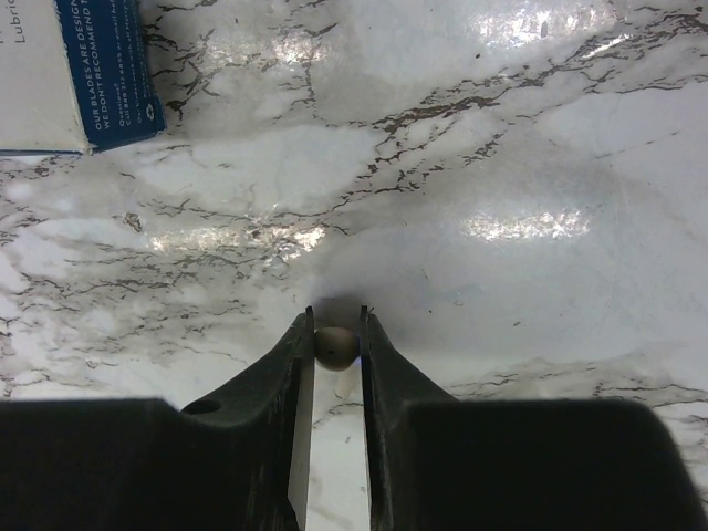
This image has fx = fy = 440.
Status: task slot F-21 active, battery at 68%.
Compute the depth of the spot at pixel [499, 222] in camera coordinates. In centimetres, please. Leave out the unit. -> 13.3
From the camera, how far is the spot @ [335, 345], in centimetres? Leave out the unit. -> 15.0
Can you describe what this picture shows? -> A black gripper holds a small brownish item with a rounded end above a white marble-patterned surface with dark veins, with part of a blue and white box in the upper left corner.
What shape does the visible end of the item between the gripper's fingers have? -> The visible end looks round.
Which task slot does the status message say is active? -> The active task slot is F-21.
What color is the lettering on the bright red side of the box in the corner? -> That side of the box is dark blue rather than red, and its lettering is white.
